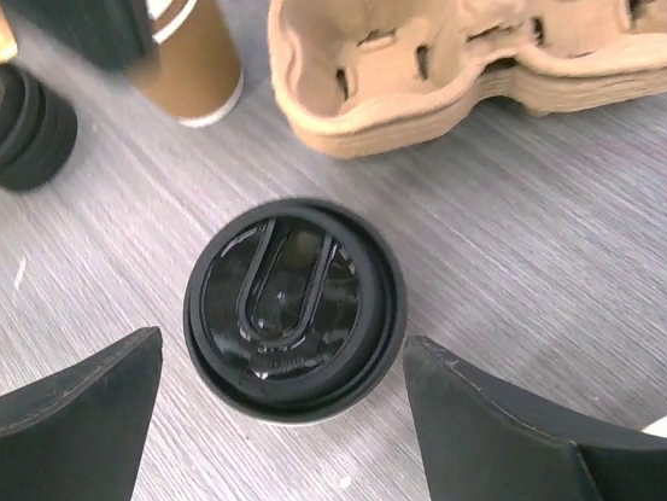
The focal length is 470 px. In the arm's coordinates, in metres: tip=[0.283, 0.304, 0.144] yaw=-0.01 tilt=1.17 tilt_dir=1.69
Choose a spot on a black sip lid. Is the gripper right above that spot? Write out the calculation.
Black sip lid: at (296, 316)
Spot straight below the gripper: (295, 354)
Error right in the picture ≈ 0.000 m
Error up in the picture ≈ 0.013 m
Picture right, in the arm's axes = (cos(yaw), sin(yaw)) = (cos(-0.01), sin(-0.01)) = (1.000, -0.010)
Picture up, in the arm's axes = (-sin(yaw), cos(yaw)) = (0.010, 1.000)
Move = error right × picture right + error up × picture up = 0.000 × (1.000, -0.010) + 0.013 × (0.010, 1.000) = (0.000, 0.013) m
Target = tip + move = (0.283, 0.304) + (0.000, 0.013) = (0.283, 0.317) m
Distance to move = √(0.000² + 0.013²) = 0.013 m
Lined up (within 0.02 m)? 0.013 < 0.02, so yes
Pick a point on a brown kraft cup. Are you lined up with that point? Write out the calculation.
Brown kraft cup: at (194, 77)
Spot straight below the gripper: (295, 354)
Error right in the picture ≈ -0.079 m
Error up in the picture ≈ 0.176 m
Picture right, in the arm's axes = (cos(yaw), sin(yaw)) = (cos(-0.01), sin(-0.01)) = (1.000, -0.010)
Picture up, in the arm's axes = (-sin(yaw), cos(yaw)) = (0.010, 1.000)
Move = error right × picture right + error up × picture up = -0.079 × (1.000, -0.010) + 0.176 × (0.010, 1.000) = (-0.077, 0.177) m
Target = tip + move = (0.283, 0.304) + (-0.077, 0.177) = (0.206, 0.481) m
Distance to move = √((-0.077)² + 0.177²) = 0.193 m
Lined up (within 0.02 m)? 0.193 ≥ 0.02, so no
